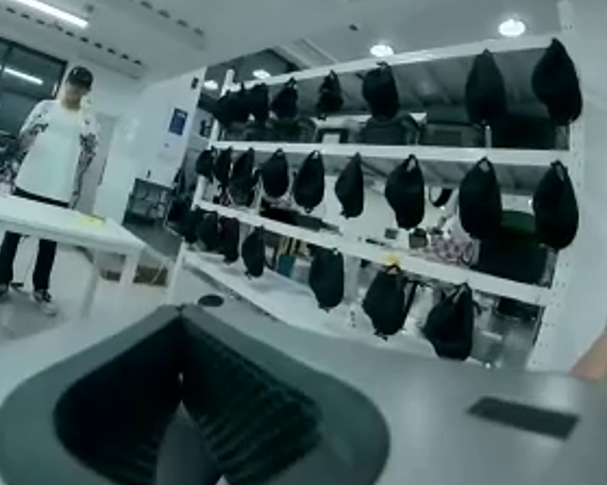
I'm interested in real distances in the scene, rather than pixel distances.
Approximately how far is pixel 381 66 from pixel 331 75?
273mm

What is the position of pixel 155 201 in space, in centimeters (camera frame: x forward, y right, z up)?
(468.4, -221.9, 57.1)

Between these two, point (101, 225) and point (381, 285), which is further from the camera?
point (101, 225)

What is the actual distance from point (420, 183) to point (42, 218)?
1637mm

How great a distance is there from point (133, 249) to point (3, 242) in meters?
1.063

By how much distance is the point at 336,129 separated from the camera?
1858 mm

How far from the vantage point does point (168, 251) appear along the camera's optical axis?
3897 millimetres

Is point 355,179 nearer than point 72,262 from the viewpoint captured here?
Yes

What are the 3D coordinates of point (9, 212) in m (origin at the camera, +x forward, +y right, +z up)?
(1.063, -1.255, 0.058)

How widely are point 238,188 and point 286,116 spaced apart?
1.647 ft

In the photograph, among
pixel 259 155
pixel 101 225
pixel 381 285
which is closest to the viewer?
pixel 381 285

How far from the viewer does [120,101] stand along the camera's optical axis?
12.569ft

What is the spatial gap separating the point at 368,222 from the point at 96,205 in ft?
13.833

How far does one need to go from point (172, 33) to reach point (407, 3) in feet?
7.900

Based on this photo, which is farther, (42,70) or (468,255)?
(42,70)

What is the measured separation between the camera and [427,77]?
1.534m

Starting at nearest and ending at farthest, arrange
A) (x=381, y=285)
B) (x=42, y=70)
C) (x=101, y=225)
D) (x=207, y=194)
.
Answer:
(x=381, y=285) → (x=101, y=225) → (x=207, y=194) → (x=42, y=70)

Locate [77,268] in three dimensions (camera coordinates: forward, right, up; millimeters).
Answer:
(2784, -2156, -378)

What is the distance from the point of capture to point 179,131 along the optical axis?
4.568m

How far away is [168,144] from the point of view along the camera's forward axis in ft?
14.814

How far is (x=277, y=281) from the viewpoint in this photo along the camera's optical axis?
2194 millimetres

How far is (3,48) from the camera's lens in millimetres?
2504

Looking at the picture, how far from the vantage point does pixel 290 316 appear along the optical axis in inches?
63.74
